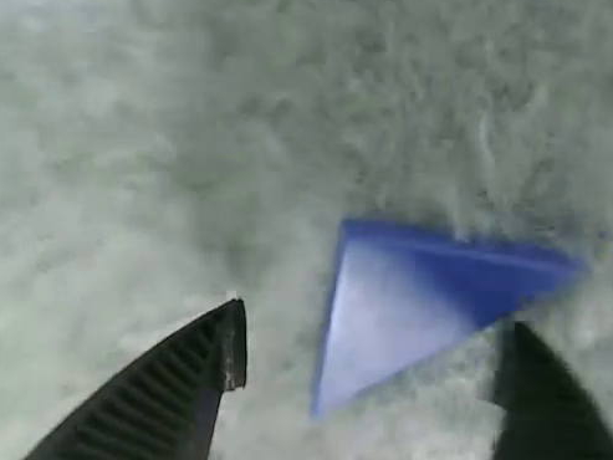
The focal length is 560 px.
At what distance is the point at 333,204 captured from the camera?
0.409ft

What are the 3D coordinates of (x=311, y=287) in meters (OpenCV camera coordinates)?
(0.001, 0.013, 0.132)

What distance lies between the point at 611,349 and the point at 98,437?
10.6 centimetres

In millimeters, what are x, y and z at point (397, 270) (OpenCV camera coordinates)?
(19, 9, 121)

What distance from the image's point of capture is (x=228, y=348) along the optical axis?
4.38 inches

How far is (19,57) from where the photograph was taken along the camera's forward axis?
0.405ft

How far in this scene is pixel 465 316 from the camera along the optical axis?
123mm

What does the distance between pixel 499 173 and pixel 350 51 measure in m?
0.039

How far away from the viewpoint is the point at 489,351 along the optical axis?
131 mm

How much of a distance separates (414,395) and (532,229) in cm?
4.8

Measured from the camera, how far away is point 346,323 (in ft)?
0.414

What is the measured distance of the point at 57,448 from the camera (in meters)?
0.081

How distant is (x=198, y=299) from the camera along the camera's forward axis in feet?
0.450

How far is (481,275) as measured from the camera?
119 mm

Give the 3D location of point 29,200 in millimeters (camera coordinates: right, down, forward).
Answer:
(-68, -7, 135)

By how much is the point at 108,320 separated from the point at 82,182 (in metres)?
0.037

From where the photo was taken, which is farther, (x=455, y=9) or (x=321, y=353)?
(x=321, y=353)

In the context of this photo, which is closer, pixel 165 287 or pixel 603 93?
pixel 603 93

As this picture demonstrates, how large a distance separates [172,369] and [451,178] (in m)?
0.068

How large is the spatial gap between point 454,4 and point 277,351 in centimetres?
8.6
